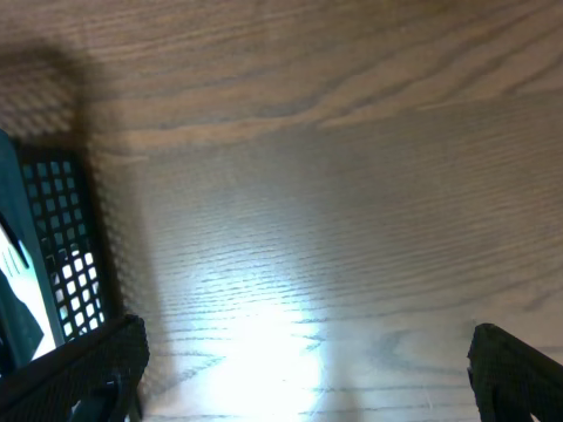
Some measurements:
How far are the pincers' tips from the dark basket at (x=68, y=235)? I need it in centimeters. -> About 25 cm
How far does the hand need to go straight ahead to be even with the white fork at (x=6, y=270)? I need it in centimeters. -> About 19 cm
Is the white fork at (x=6, y=270) on the gripper's right or left side? -> Left
